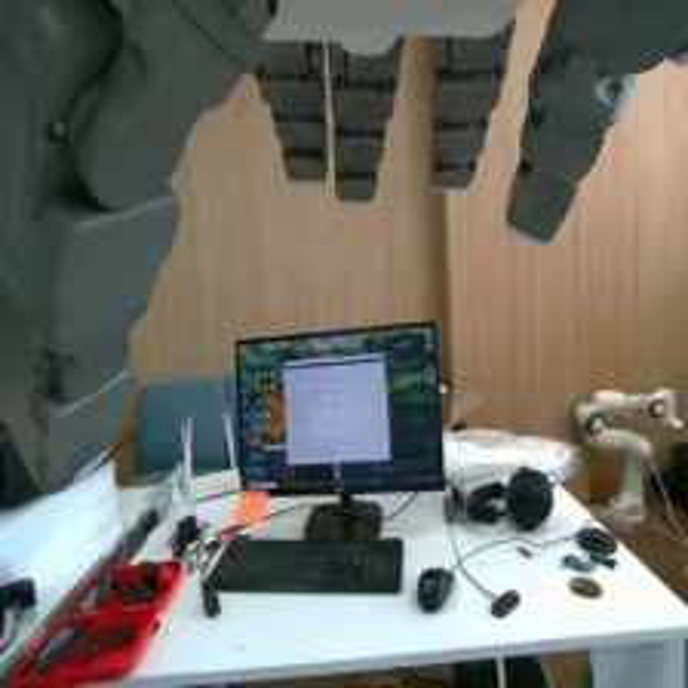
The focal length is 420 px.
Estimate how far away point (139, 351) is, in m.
2.90
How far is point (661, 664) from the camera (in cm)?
75.1
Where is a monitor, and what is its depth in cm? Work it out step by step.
Pixel: (357, 413)
Edges: (242, 428), (441, 420)
Size in the image = sqrt((441 - 242)^2 + (428 - 420)^2) = 199 px
Real size ≈ 53.2 cm
Distance from the camera = focal length * real size / size in the image = 420 * 53.2 / 199 = 112.3 cm
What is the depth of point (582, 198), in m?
2.63
